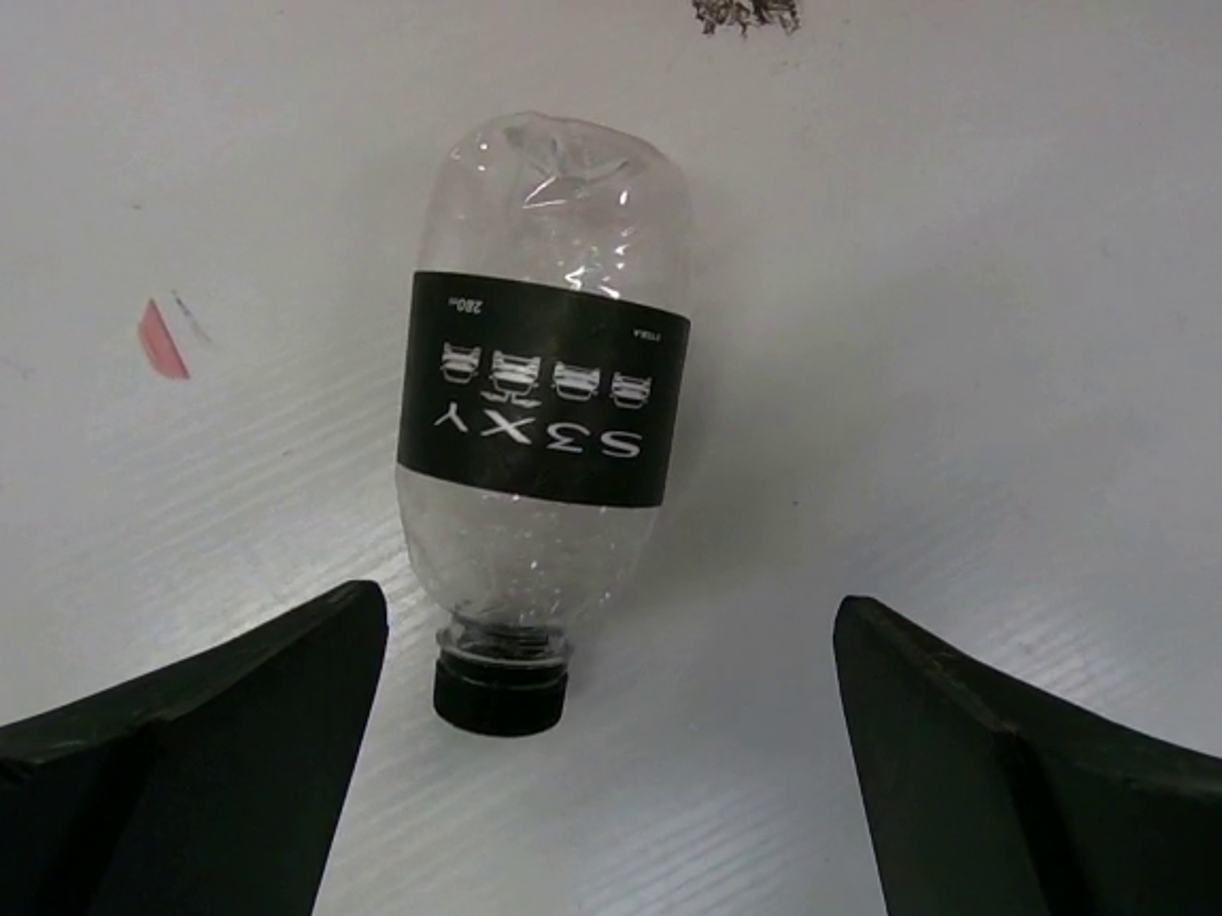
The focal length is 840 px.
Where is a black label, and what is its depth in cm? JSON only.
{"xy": [538, 387], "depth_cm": 16.5}
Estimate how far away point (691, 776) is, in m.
0.227
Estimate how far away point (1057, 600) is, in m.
0.235
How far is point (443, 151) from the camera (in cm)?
22.2
